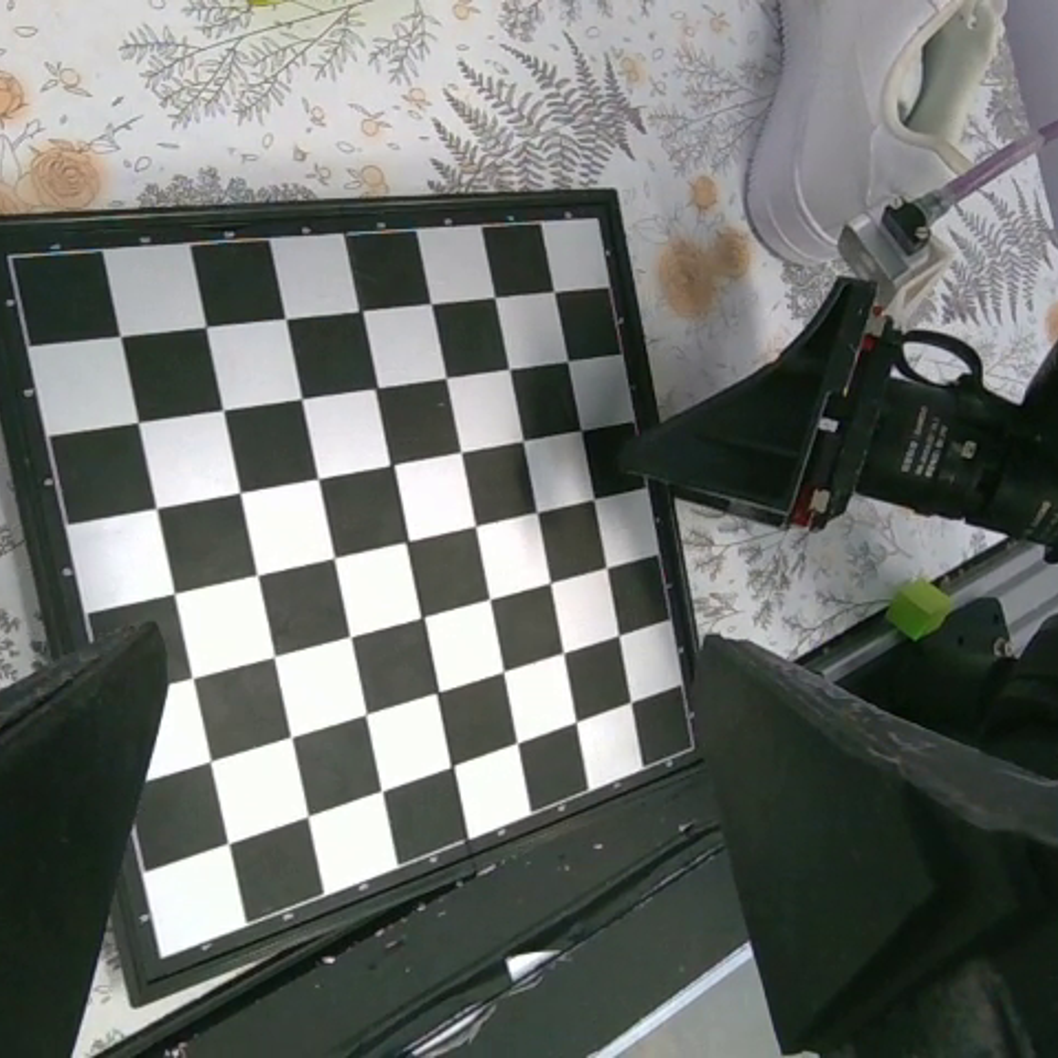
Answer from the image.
Q1. Say the depth of the chessboard. A rough figure will do.
A1. 435 mm

Q2. For a 200 mm opening, is the chessboard narrow enough? Return a boolean.
A2. false

Q3. How far into the scene is the shoe, counting from the camera? A rough figure will do.
A3. 498 mm

